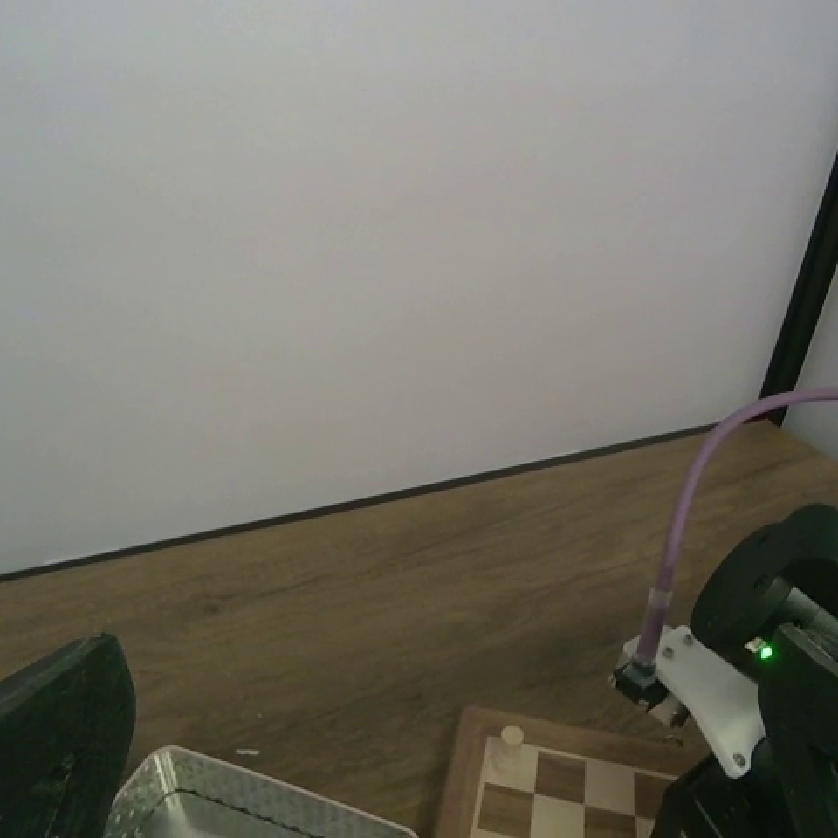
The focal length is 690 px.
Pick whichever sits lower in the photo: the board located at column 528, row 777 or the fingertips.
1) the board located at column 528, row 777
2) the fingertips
1) the board located at column 528, row 777
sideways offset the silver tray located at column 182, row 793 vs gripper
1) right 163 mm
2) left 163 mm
2) left 163 mm
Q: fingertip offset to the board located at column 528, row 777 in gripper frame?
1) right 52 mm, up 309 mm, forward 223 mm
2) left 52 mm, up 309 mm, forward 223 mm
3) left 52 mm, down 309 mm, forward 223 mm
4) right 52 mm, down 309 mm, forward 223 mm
4) right 52 mm, down 309 mm, forward 223 mm
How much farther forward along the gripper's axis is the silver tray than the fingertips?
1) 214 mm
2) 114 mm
1) 214 mm
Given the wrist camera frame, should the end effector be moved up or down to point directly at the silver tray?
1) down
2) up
1) down
